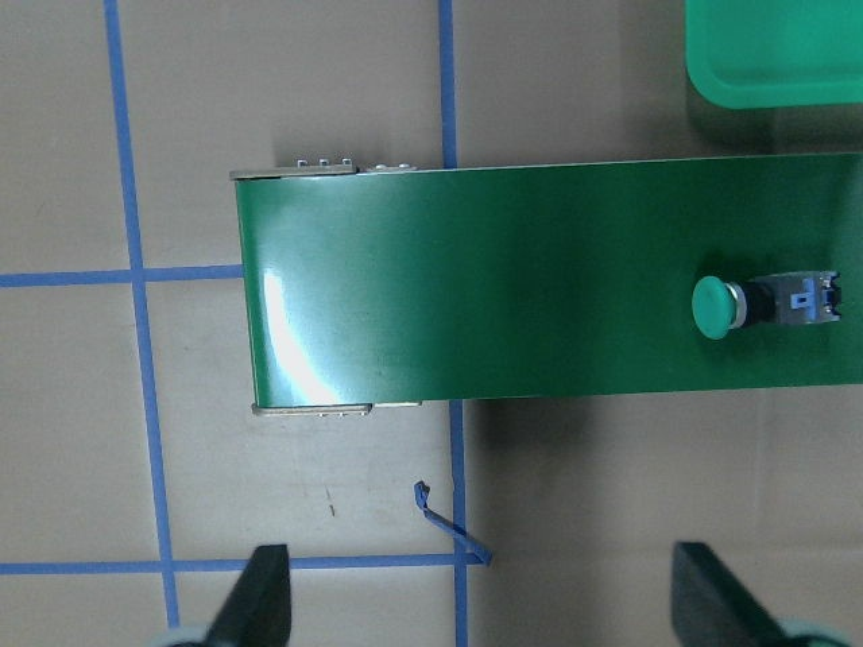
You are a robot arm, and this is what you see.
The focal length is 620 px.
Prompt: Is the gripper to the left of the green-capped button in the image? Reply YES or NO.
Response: YES

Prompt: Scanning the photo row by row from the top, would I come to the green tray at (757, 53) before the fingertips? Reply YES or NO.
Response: YES.

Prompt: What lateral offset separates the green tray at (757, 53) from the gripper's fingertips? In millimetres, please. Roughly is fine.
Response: Best guess: 220 mm to the right.

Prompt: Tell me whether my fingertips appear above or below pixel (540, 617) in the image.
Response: The fingertips appear above pixel (540, 617) in the image.

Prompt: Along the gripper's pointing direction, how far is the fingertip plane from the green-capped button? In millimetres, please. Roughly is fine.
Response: Around 222 mm to go.

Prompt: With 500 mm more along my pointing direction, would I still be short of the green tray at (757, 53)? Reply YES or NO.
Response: NO

